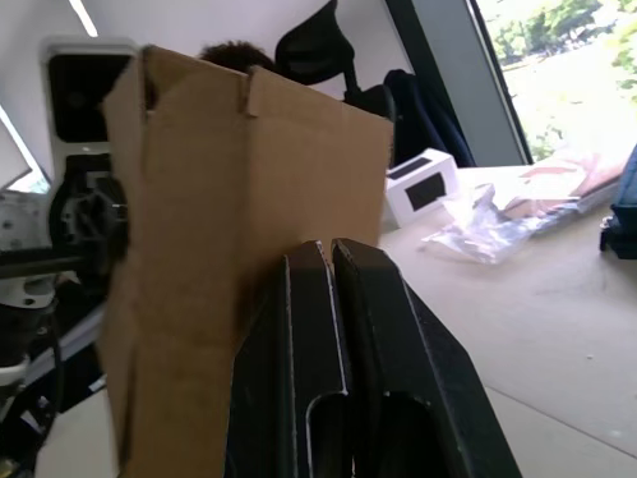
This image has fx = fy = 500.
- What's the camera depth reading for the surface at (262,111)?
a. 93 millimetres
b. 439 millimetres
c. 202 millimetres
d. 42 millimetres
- a.
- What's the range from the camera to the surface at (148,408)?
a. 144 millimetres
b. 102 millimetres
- b.
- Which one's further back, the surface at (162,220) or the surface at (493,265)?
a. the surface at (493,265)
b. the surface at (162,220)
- a.
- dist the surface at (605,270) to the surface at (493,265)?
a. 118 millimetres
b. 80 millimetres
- a.
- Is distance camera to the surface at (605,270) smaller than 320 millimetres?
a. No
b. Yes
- a.
